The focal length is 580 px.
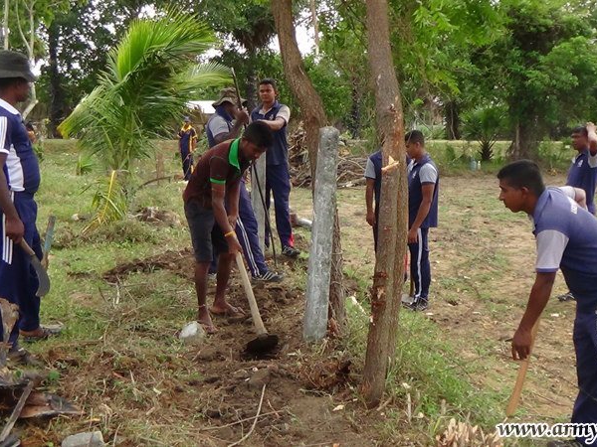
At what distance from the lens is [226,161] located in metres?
4.69

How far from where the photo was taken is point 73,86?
28.6m

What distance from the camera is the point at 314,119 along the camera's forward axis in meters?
4.33

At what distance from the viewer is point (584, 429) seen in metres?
3.63

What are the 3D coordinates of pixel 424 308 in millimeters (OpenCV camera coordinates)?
(1382, 935, 6418)

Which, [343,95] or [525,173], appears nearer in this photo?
[525,173]

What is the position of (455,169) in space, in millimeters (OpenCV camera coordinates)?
(4986, -1727, 18623)

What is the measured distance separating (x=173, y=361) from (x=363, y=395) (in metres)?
1.49

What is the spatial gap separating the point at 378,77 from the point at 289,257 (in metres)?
4.02

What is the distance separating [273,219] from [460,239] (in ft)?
10.5

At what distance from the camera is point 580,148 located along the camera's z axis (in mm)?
6821

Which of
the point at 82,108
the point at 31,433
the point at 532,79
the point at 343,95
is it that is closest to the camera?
the point at 31,433

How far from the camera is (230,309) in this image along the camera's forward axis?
5.42 m

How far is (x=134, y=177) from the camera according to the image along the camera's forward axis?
9115 millimetres

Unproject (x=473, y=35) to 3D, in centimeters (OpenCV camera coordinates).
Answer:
(121, -131, 405)

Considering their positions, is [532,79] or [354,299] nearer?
[354,299]

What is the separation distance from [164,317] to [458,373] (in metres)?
2.55

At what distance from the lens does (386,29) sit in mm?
3603

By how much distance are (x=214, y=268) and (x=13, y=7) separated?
9.41 metres

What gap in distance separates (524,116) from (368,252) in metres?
11.3

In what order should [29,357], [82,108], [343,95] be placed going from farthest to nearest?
[343,95] → [82,108] → [29,357]

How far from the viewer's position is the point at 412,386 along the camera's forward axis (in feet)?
12.3

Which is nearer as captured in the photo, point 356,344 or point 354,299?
point 356,344
